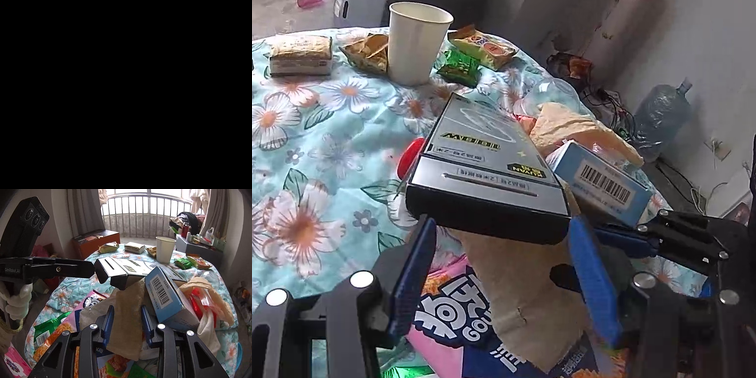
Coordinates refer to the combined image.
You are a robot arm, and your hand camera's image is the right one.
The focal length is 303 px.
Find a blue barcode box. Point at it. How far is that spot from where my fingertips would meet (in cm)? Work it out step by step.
Where the fingertips would meet: at (498, 228), depth: about 13.1 cm
Blue barcode box: at (601, 180), depth: about 18.9 cm
Ahead = object depth - fingertip depth = 18.9 - 13.1 = 5.8 cm
Right of the fingertips: about 6.7 cm
Down from the fingertips: about -1.5 cm
Distance = sqrt(ahead^2 + right^2 + down^2) = sqrt(5.8^2 + 6.7^2 + (-1.5)^2) = 9.0 cm
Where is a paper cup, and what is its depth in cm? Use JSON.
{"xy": [417, 42], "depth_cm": 29.7}
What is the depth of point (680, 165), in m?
1.64
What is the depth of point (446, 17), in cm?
32.4
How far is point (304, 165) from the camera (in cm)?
20.5
